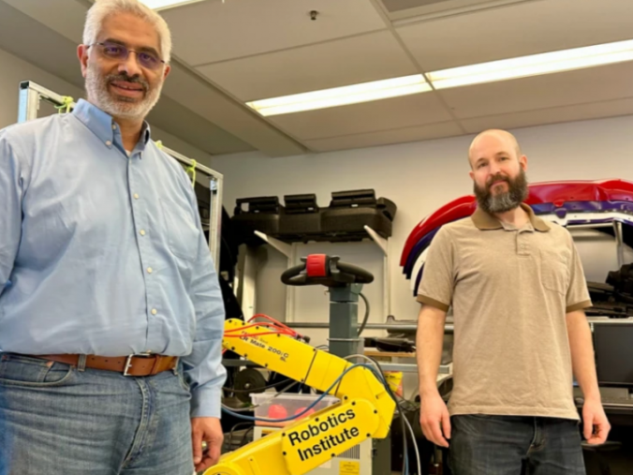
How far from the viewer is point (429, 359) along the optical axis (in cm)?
165

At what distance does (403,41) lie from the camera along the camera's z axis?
125 inches

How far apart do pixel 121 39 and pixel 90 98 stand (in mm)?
138

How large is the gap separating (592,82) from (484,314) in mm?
2730

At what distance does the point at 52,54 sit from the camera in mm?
3638

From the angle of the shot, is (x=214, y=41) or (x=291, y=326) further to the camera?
(x=291, y=326)

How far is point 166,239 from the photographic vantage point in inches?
45.8

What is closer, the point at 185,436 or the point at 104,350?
the point at 104,350

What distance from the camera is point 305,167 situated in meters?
5.19

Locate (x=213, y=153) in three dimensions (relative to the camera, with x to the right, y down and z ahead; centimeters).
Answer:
(-102, -83, 557)

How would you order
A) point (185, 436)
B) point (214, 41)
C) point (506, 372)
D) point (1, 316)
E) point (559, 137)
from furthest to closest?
point (559, 137) → point (214, 41) → point (506, 372) → point (185, 436) → point (1, 316)

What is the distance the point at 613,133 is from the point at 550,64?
3.85ft

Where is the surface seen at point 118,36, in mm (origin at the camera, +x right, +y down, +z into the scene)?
(-406, -413, 1154)

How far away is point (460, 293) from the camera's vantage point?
1670 millimetres

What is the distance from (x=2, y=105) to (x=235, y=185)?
2291mm

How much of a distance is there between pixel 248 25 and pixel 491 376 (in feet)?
7.28

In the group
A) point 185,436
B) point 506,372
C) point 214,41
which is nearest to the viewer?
point 185,436

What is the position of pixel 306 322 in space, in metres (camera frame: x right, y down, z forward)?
(-0.09, 0.74, 4.90)

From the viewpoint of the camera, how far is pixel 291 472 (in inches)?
68.5

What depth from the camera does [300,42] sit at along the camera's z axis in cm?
314

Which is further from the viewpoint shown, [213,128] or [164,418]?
[213,128]

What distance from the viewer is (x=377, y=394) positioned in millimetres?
1903

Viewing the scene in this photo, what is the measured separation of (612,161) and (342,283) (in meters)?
3.02
